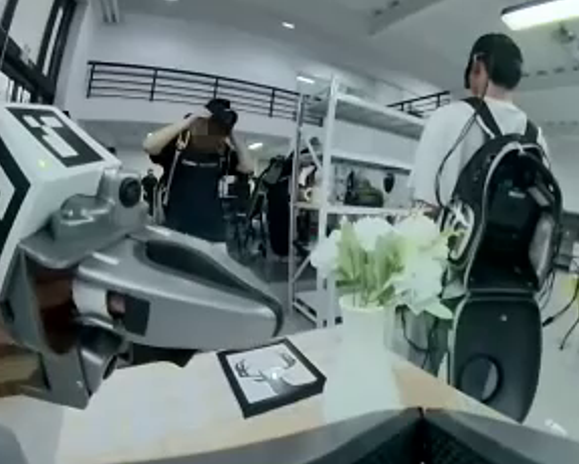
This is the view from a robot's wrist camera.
nearer the camera, point [539, 398] or point [239, 329]:
Point [239, 329].
nearer the camera, point [235, 354] or point [299, 422]:
Point [299, 422].
nearer the camera, point [364, 460] or point [382, 51]:
Point [364, 460].
point [329, 29] depth from viewpoint:
261.9 cm.
direct distance point [364, 460]–point [239, 329]:
9.9 cm.
